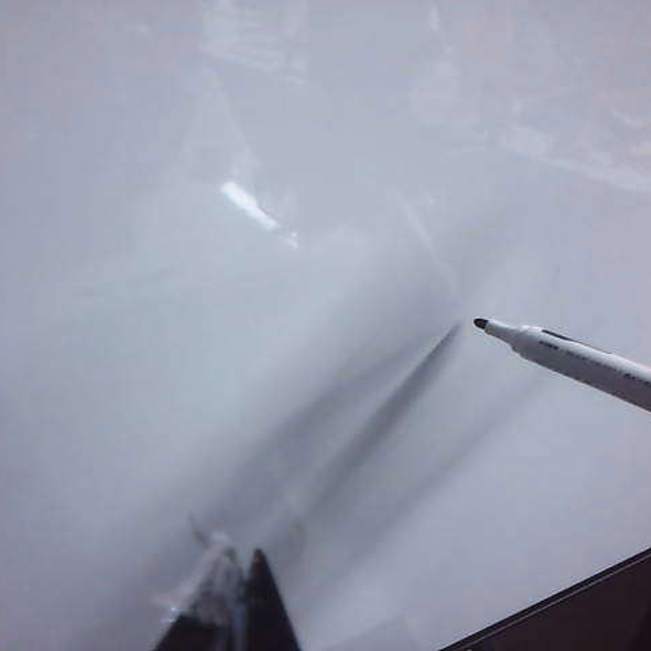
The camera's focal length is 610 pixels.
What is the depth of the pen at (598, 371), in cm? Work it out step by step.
Actual span ≈ 1.4 cm
Edge pixels: (593, 387), (606, 353)
Span in pixels = √((606 - 593)² + (387 - 353)²) = 36 px
Distance from the camera = focal length · actual span / span in pixels = 610 · 1.4 / 36 = 23.7 cm
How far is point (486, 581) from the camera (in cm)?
42.8
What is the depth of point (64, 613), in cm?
28.5
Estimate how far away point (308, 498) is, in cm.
31.5
